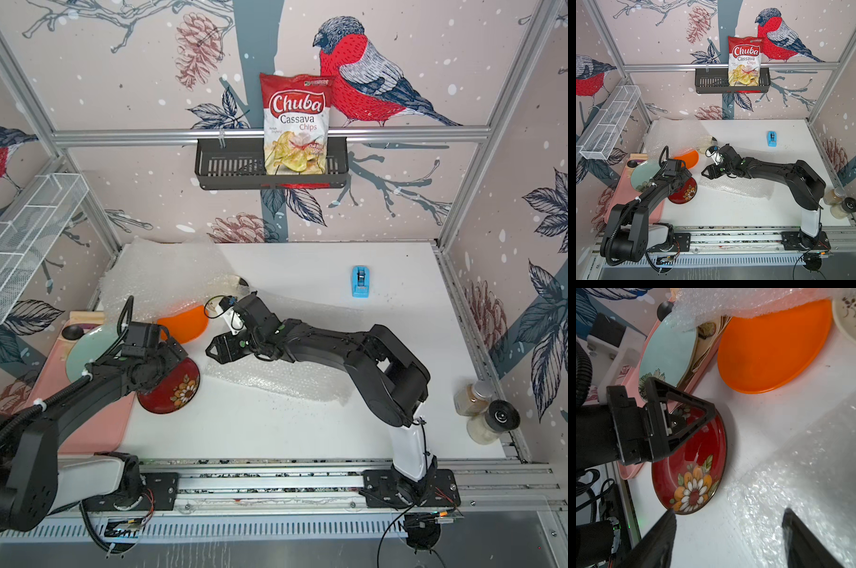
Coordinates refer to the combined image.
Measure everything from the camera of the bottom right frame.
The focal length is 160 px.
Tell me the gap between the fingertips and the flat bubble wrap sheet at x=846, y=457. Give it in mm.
Estimated at 120 mm.
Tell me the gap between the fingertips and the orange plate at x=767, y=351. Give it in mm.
Estimated at 193 mm.
